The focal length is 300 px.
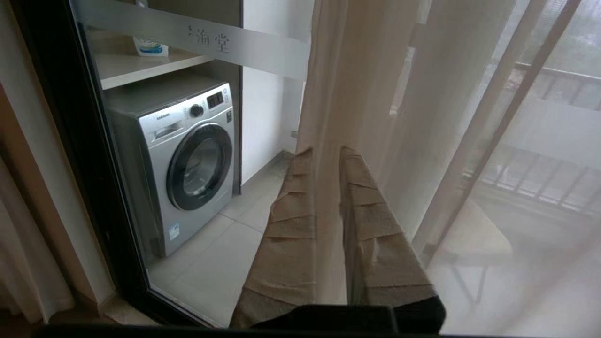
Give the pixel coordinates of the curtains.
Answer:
(328, 94)

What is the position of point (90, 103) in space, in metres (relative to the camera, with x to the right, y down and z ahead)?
(-0.620, -0.206, 0.882)

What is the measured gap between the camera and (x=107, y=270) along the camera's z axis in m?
1.280

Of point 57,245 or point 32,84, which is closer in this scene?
point 32,84

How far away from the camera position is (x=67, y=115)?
36.03 inches

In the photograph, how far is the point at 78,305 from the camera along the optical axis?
1.335m

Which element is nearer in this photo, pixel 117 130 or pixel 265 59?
pixel 265 59

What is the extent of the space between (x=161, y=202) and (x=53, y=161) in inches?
19.81

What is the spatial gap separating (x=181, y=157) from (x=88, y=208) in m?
0.425

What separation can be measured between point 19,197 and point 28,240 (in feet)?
0.569

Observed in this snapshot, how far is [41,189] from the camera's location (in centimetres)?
97.7

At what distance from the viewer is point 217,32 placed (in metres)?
0.600

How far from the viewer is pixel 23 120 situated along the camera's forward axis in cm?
85.8

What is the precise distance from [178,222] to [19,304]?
0.644 m

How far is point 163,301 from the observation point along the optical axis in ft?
4.403

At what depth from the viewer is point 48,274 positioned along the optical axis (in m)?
1.194

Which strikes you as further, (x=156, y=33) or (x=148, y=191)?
(x=148, y=191)

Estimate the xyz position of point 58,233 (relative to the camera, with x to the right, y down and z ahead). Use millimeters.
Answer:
(-874, 210, 1083)
